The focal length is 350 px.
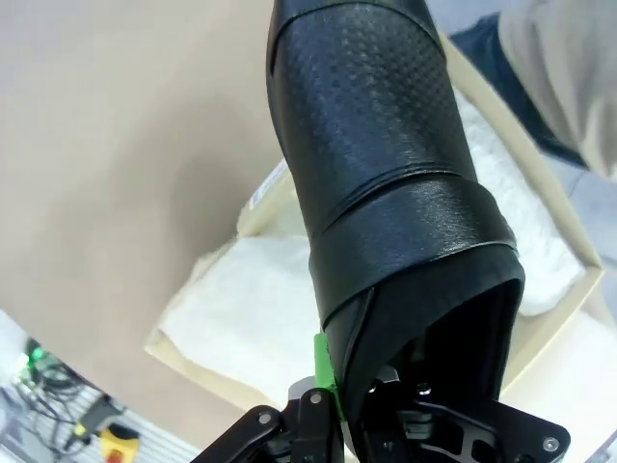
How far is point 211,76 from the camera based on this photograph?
300 millimetres

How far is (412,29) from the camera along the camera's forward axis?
10.3cm

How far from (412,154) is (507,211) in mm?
234

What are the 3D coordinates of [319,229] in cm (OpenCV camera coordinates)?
(0.1, -0.7, 10.8)

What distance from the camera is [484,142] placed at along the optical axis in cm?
26.4

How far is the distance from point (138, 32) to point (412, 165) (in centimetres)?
33.6

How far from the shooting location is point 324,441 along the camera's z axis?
83mm

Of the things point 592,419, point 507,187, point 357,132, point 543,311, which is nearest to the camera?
point 357,132

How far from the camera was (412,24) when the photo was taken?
103 mm

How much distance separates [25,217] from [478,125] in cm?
50.5

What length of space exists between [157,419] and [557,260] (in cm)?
56.5

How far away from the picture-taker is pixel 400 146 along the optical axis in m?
0.097

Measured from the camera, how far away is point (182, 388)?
427 millimetres

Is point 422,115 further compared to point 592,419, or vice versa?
point 592,419

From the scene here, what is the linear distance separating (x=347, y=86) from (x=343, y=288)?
62mm

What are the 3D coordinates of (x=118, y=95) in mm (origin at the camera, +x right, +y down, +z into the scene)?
(-203, -159, 294)

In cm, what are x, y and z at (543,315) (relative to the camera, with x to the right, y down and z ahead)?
(26.6, 7.7, 34.3)

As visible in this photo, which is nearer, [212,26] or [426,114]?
[426,114]

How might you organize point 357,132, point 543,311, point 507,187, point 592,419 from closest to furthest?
point 357,132, point 507,187, point 543,311, point 592,419

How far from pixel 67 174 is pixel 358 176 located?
1.206ft

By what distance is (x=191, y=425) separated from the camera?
1.488ft

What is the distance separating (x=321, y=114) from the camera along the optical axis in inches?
4.15

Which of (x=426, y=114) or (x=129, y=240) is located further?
(x=129, y=240)
